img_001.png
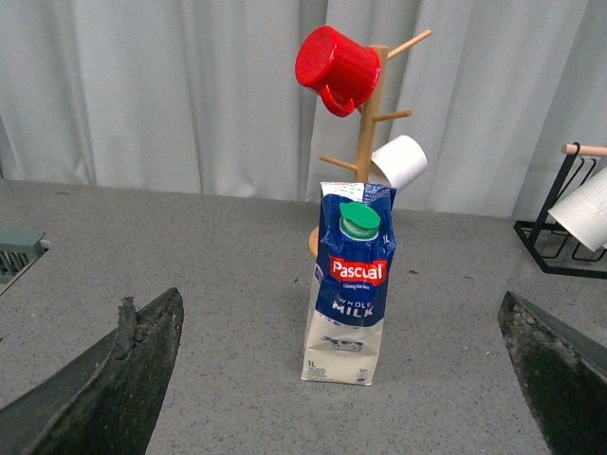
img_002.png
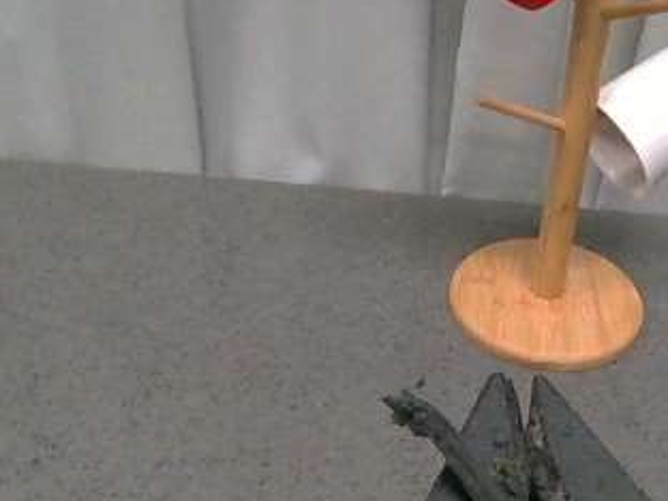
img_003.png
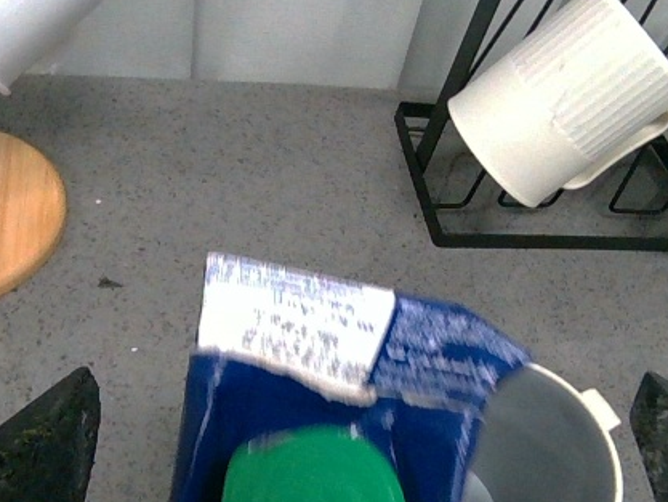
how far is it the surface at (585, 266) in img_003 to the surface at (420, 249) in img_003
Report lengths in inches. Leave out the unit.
5
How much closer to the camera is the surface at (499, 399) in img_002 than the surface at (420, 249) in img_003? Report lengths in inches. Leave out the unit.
13
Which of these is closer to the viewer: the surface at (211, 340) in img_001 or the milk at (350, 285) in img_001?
milk at (350, 285) in img_001
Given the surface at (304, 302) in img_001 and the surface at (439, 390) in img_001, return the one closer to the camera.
surface at (439, 390) in img_001
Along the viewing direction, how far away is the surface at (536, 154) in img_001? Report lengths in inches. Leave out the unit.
26
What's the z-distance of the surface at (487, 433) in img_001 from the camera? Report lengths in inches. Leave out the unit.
14
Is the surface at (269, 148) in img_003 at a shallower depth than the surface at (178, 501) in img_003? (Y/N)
N
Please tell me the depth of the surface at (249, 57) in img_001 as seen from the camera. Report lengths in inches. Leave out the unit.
23
